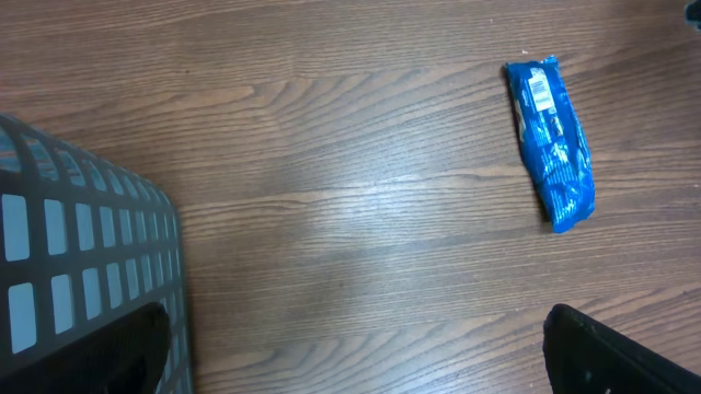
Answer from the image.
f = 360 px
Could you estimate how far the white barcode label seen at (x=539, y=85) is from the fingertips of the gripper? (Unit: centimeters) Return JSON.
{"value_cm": 38.5}
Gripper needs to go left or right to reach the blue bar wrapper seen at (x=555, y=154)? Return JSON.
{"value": "right"}
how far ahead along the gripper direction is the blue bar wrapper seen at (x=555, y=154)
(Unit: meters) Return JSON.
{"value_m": 0.288}
